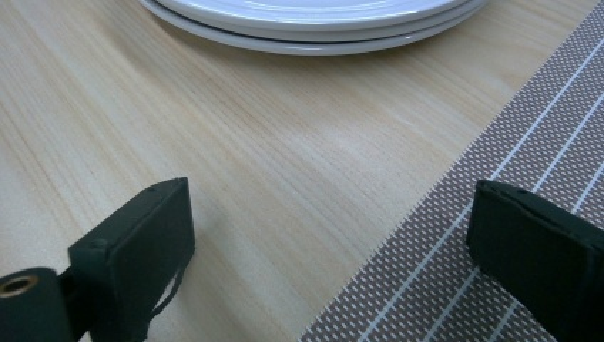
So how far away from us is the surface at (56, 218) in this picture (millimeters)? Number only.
103
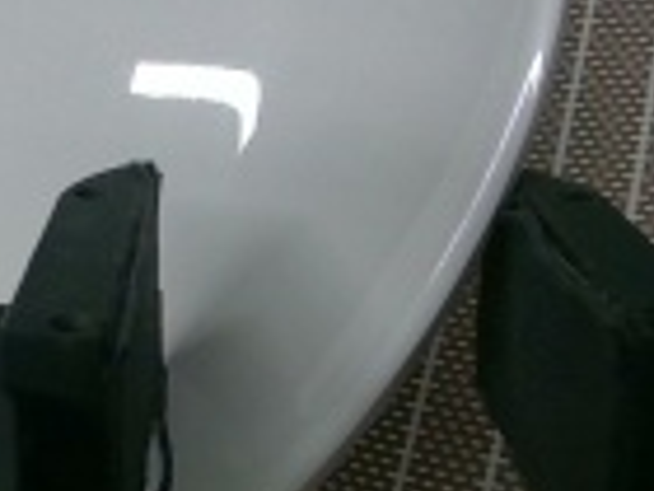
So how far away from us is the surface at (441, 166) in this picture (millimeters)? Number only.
97
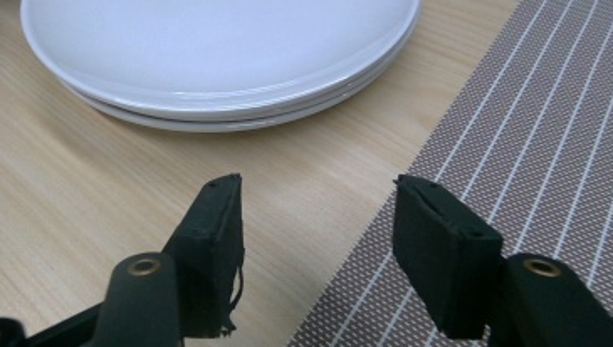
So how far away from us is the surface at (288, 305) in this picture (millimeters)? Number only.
129
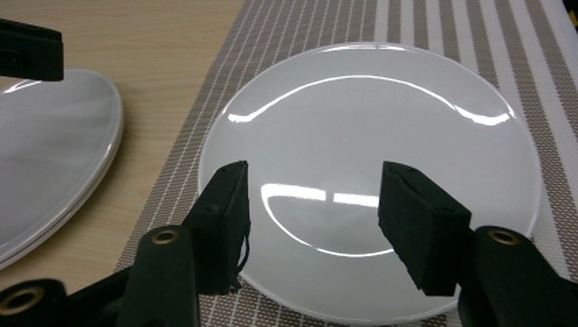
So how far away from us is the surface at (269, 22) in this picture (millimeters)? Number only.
314
